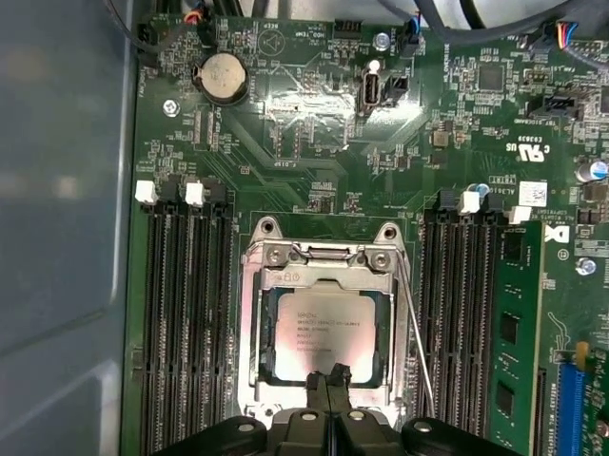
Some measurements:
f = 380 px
Ranking point <19, 414> and point <582, 28> by distance from the camera, which comes out farther?
(A) point <582, 28>
(B) point <19, 414>
A
Which has the lower depth value, point <50, 268> or point <212, 354>?
(A) point <50, 268>
(B) point <212, 354>
A
If I'm looking through this camera, how far away is point <381, 112>?
(A) 0.097 metres
(B) 0.175 metres
(C) 0.053 metres
B
What's the camera's distance to point <288, 388>?
(A) 0.167 metres
(B) 0.732 metres
(C) 0.080 metres
(D) 0.350 metres
A
Point <277, 254> — depth?
(A) 0.168 metres
(B) 0.298 metres
(C) 0.527 metres
A
Quick check: how far is point <50, 268> from point <277, 254>?
(A) 0.085 metres
(B) 0.182 metres
(C) 0.393 metres
A
